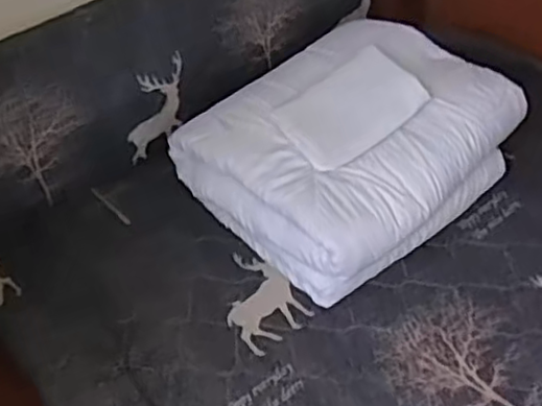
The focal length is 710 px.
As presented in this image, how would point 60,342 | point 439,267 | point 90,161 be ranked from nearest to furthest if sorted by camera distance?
point 60,342 < point 439,267 < point 90,161

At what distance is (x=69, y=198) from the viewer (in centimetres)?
158.5

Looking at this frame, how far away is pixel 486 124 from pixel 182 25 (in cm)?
70.1

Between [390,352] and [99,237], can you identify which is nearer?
[390,352]

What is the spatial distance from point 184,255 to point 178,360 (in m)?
0.281

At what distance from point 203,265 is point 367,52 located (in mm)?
566

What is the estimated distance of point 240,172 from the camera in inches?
55.86

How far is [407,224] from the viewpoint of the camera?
131.7 centimetres

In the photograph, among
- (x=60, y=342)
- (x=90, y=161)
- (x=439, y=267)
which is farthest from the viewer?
(x=90, y=161)

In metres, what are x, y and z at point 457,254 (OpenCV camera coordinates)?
(0.381, 0.105, 1.466)

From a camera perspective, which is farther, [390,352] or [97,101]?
[97,101]

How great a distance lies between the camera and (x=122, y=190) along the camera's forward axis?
1625mm

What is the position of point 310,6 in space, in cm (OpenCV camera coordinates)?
(9.7, -48.5, 177.0)

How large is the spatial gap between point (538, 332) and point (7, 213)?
1.106 m

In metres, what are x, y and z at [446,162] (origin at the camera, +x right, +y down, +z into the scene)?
(0.338, -0.078, 1.388)

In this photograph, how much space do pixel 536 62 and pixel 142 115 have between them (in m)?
0.971

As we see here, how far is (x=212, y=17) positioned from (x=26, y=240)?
2.177 ft

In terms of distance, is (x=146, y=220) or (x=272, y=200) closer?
(x=272, y=200)

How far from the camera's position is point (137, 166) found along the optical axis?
1.654 metres

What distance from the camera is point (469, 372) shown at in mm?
1269

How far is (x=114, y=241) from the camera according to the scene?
61.34 inches

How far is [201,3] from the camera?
1.634 metres

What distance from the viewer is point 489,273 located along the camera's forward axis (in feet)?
4.695
